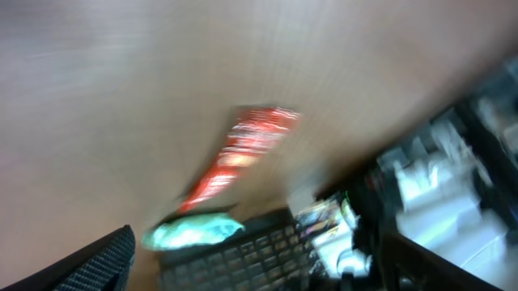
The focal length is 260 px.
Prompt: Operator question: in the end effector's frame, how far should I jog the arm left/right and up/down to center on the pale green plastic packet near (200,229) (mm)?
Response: 71 mm to the left, 162 mm down

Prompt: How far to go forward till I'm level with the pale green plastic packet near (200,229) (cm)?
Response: 18.1 cm

